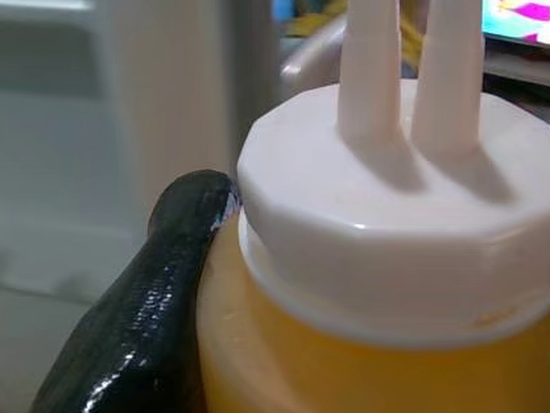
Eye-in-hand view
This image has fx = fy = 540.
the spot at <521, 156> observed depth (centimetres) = 6.2
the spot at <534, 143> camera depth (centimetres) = 6.5
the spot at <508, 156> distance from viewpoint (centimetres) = 6.2
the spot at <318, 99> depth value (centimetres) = 7.4
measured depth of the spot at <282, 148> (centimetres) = 6.3
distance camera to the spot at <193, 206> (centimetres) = 7.9
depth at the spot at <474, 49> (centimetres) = 6.0
